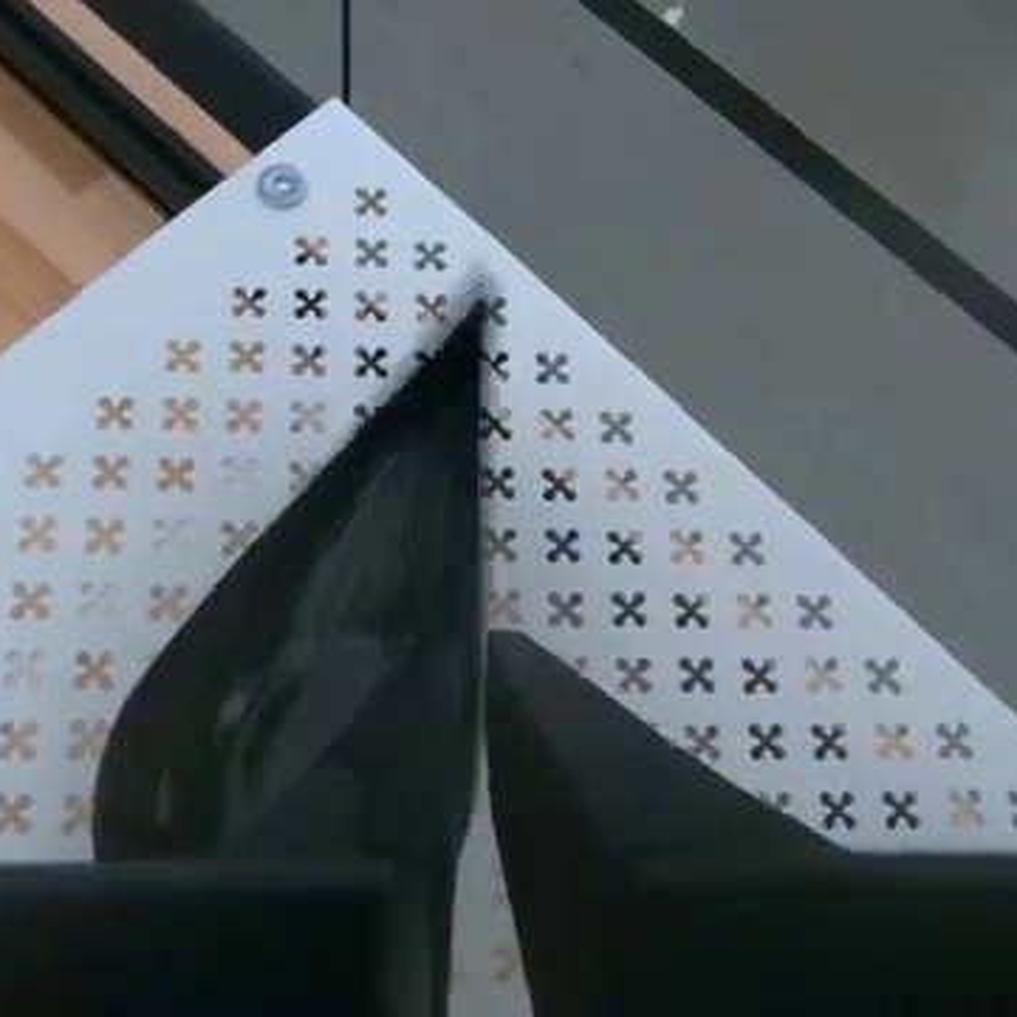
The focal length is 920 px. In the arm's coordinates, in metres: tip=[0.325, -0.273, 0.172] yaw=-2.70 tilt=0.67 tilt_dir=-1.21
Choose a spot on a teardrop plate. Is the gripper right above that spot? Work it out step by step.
Teardrop plate: pixel (346, 622)
Where the gripper would land: (436, 709)
Error right in the picture ~ -0.015 m
Error up in the picture ~ 0.012 m
Picture right, in the arm's axes = (cos(yaw), sin(yaw)) = (cos(-2.70), sin(-2.70)) = (-0.904, -0.427)
Picture up, in the arm's axes = (-sin(yaw), cos(yaw)) = (0.427, -0.904)
Move = error right * picture right + error up * picture up = -0.015 * (-0.904, -0.427) + 0.012 * (0.427, -0.904) = (0.019, -0.004) m
Target = tip + move = (0.325, -0.273) + (0.019, -0.004) = (0.344, -0.277) m
Length of the move = sqrt(0.019**2 + (-0.004)**2) = 0.019 m
Lined up (within 0.02 m)? 0.019 < 0.02, so yes
